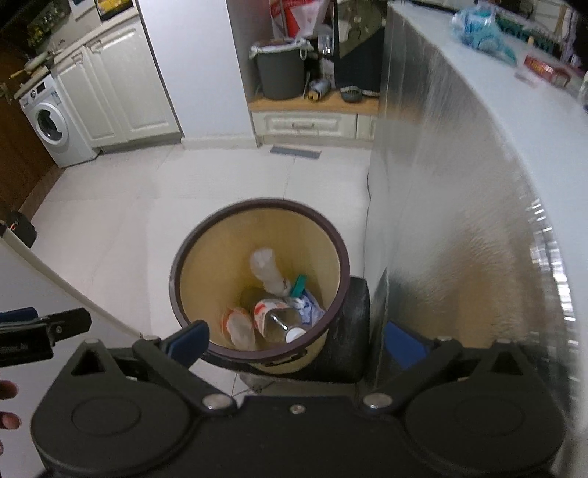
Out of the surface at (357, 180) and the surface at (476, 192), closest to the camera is the surface at (476, 192).
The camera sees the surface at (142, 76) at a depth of 102.0 cm.
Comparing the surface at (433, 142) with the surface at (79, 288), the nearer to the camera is the surface at (433, 142).
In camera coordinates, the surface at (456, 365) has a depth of 7.4 cm.
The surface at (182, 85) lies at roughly 105.6 cm from the camera.
